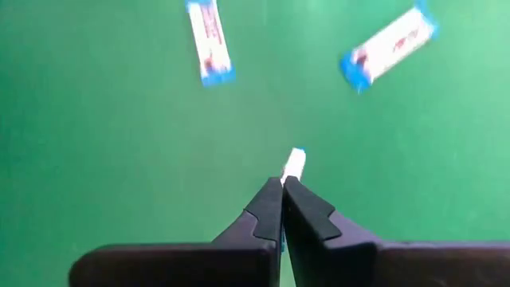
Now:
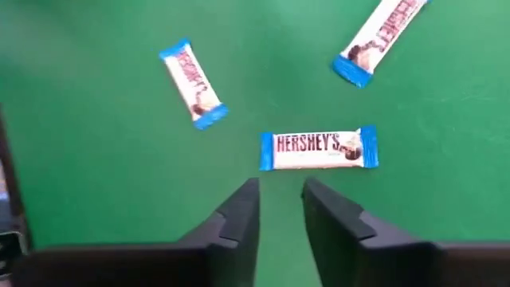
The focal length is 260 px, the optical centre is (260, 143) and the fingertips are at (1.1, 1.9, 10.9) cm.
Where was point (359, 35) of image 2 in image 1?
[369, 43]
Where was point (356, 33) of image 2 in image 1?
[368, 39]
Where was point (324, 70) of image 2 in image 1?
[332, 65]
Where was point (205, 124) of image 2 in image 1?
[211, 82]
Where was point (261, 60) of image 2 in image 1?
[279, 39]
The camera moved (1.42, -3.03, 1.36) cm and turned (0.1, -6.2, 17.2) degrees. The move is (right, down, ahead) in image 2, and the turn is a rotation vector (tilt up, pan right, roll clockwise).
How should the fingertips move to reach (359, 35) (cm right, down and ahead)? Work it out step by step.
In image 1: (369, 43)
Lens distortion: small
Corrected for the turn = (369, 43) rotated by (-0.1, 6.2, -17.2) degrees = (366, 6)
Disparity in y = 6 - 35 = -29 px
Pixels from centre = 6 - 143 = -137 px
Depth = (focal length * move down - pixels from centre * move ahead) / disparity = (260 * (-3.03) - (-137) * 1.36) / (-29) = (-787.8 - (-186.32)) / (-29) = -601.48 / (-29) = 20.7 cm
Right of the camera = (x - centre x) * depth / focal length = (359 - 260) * 20.7 / 260 = 7.9 cm
Down from the camera = (y - centre y) * depth / focal length = (35 - 143) * 20.7 / 260 = -8.6 cm
From the fingertips = (right, down, depth) - fingertips = (7.9, -8.6, 20.7) - (1.1, 1.9, 10.9) = (6.8, -10.5, 9.8) cm
If I closed now, would that point be between the fingertips? no
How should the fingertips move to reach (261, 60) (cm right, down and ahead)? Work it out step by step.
In image 1: (279, 39)
Lens distortion: small
Corrected for the turn = (279, 39) rotated by (-0.1, 6.2, -17.2) degrees = (275, 34)
Disparity in y = 34 - 60 = -26 px
Pixels from centre = 34 - 143 = -109 px
Depth = (focal length * move down - pixels from centre * move ahead) / disparity = (260 * (-3.03) - (-109) * 1.36) / (-26) = (-787.8 - (-148.24)) / (-26) = -639.56 / (-26) = 24.6 cm
Right of the camera = (x - centre x) * depth / focal length = (261 - 260) * 24.6 / 260 = 0.1 cm
Down from the camera = (y - centre y) * depth / focal length = (60 - 143) * 24.6 / 260 = -7.9 cm
From the fingertips = (right, down, depth) - fingertips = (0.1, -7.9, 24.6) - (1.1, 1.9, 10.9) = (-1.0, -9.8, 13.7) cm
If I closed now, would that point be between the fingertips? no
